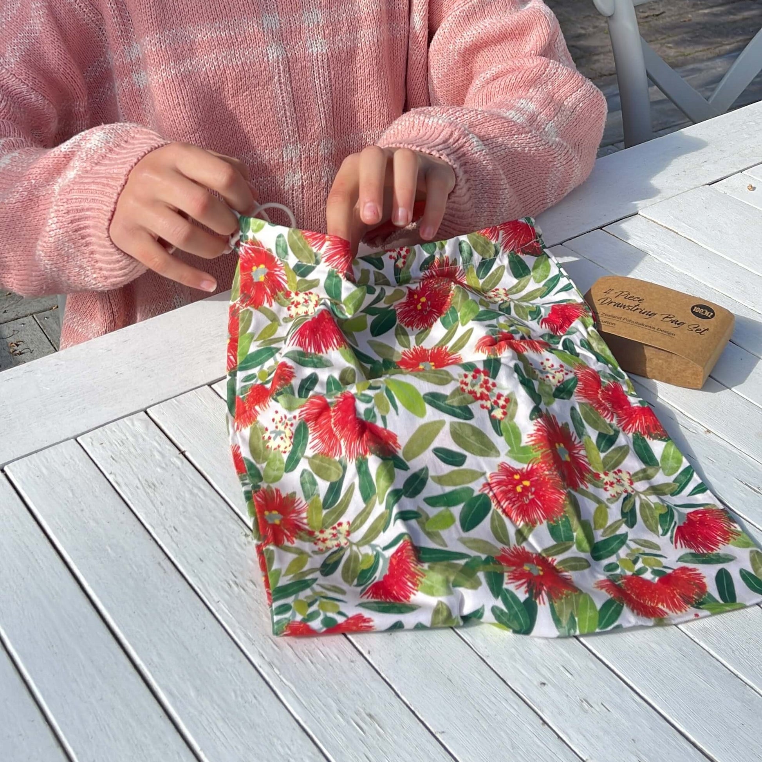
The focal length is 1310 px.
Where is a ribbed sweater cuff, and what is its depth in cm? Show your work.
Pixel: (103, 203)
Opposite edges: (96, 287), (122, 124)
Apparent size = sqrt((122 - 96)^2 + (287 - 124)^2) = 165 px
Physical size ≈ 10.5 cm
Distance = focal length * physical size / apparent size = 1310 * 10.5 / 165 = 83.4 cm
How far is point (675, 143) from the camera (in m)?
1.076
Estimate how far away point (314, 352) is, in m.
0.744
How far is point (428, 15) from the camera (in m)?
1.053
